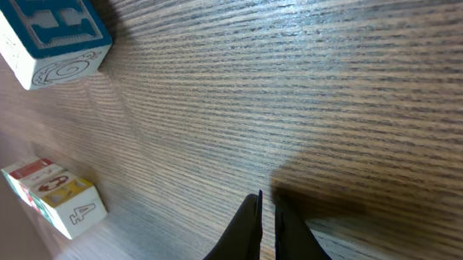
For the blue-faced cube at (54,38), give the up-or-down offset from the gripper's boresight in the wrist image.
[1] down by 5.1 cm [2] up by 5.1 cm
2
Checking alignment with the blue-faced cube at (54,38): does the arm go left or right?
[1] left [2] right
1
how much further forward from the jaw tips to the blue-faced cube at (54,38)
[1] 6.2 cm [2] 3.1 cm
2
